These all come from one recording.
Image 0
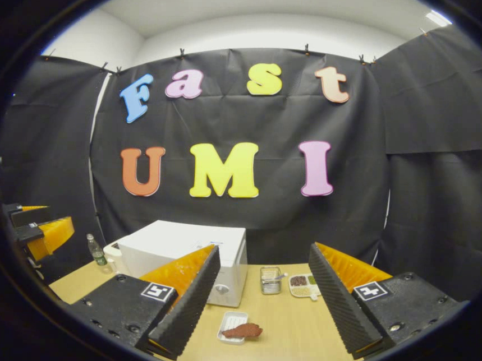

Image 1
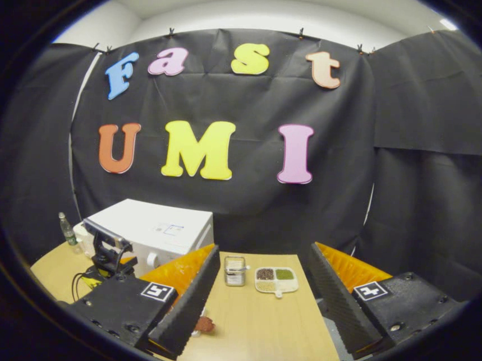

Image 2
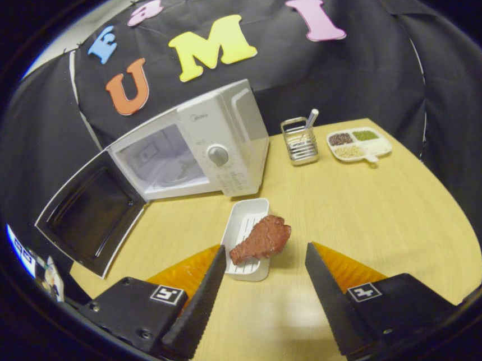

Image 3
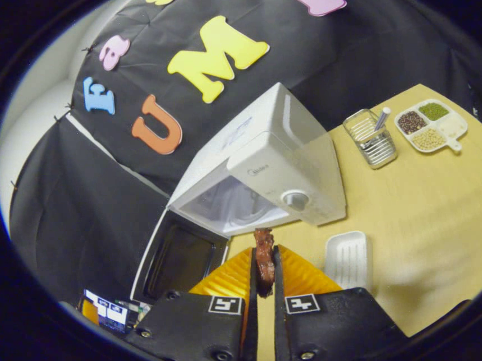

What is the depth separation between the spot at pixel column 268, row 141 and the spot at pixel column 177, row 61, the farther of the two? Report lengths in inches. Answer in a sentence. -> The spot at pixel column 177, row 61 is farther by 13.4 in.
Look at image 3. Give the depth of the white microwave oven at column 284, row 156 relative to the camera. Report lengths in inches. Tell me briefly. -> Approximately 8.9 in.
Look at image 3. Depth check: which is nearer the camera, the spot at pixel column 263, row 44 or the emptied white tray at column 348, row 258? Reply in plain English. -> The emptied white tray at column 348, row 258, by the look of it.
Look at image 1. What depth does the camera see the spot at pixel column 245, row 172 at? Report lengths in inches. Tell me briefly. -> Maybe 33.1 in.
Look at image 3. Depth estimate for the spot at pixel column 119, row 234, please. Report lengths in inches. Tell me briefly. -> About 33.7 in from the camera.
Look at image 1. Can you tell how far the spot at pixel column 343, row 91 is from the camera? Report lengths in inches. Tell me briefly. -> About 27.3 in.
